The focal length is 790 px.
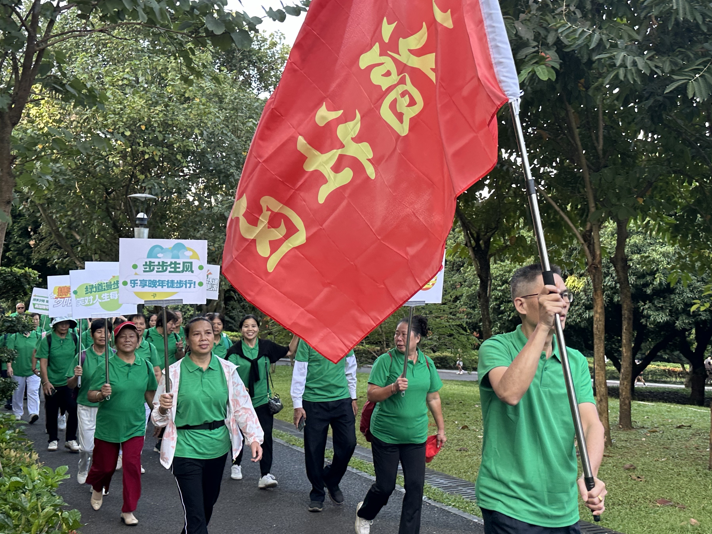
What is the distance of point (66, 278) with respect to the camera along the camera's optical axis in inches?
421

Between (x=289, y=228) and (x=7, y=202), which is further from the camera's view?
(x=7, y=202)

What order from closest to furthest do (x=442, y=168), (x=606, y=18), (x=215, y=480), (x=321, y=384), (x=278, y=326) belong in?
(x=442, y=168)
(x=215, y=480)
(x=321, y=384)
(x=606, y=18)
(x=278, y=326)

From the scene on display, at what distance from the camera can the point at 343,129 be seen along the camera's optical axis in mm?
3458

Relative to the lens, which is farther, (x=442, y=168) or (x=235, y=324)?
(x=235, y=324)

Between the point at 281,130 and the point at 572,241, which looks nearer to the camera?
the point at 281,130

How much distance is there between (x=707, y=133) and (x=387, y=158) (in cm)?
885

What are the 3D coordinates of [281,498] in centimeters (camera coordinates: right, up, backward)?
(-79, -246, -836)

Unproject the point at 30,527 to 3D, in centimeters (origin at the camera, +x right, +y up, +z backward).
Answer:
(-195, -156, -471)

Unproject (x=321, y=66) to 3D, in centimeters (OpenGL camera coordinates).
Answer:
(-16, 90, -352)

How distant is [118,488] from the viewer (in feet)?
29.0

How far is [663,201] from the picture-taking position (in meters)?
11.3

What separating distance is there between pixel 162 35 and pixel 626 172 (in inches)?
275

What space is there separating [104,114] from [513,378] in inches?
682

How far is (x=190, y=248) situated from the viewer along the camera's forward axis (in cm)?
736

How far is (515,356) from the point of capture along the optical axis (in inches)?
138

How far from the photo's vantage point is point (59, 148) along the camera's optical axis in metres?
6.25

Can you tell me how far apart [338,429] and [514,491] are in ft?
15.5

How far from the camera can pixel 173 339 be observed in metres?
12.0

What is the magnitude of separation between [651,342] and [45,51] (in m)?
29.9

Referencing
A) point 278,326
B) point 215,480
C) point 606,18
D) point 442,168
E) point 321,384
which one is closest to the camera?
point 442,168

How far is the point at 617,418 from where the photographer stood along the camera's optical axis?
664 inches

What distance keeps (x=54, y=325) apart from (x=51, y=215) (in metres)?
12.1
